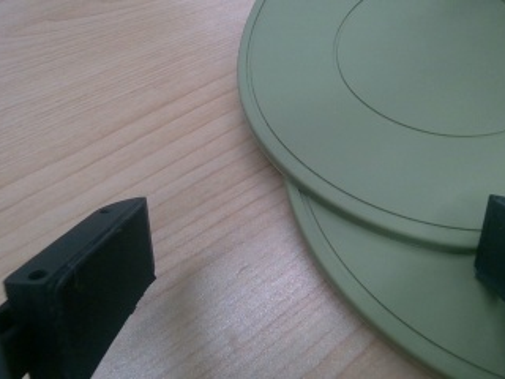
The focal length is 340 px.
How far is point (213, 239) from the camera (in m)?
0.119
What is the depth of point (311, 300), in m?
0.107
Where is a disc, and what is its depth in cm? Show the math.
Position in the image: (409, 286)
Endpoints: (390, 338), (452, 255)
Size in the image = √((452 − 390)² + (338 − 255)²) = 104 px
Real size ≈ 2.7 cm
Depth = focal length × real size / size in the image = 340 × 2.7 / 104 = 8.8 cm
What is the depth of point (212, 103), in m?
0.152
